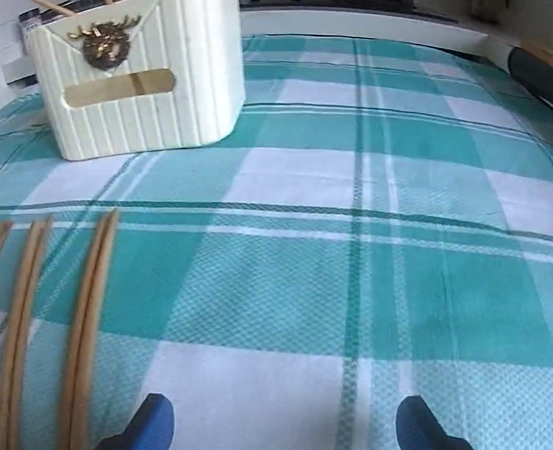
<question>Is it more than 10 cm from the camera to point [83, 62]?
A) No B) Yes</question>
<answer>B)</answer>
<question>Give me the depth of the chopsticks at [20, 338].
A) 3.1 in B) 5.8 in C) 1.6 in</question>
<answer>B)</answer>
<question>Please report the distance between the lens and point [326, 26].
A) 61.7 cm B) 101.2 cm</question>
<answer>A)</answer>
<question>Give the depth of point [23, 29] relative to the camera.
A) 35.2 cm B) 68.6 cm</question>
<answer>B)</answer>
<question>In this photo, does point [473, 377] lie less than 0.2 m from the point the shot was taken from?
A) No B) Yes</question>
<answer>B)</answer>
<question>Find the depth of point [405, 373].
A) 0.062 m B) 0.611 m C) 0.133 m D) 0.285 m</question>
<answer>C)</answer>
